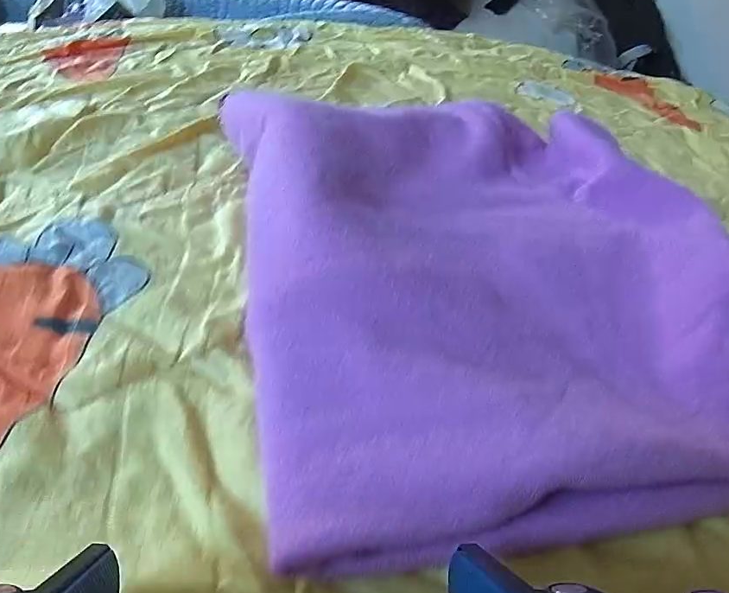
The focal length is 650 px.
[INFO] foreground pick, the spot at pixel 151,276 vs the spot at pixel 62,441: The spot at pixel 62,441.
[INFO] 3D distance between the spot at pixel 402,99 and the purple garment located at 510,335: 340 millimetres.
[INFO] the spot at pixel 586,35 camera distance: 1539 millimetres.
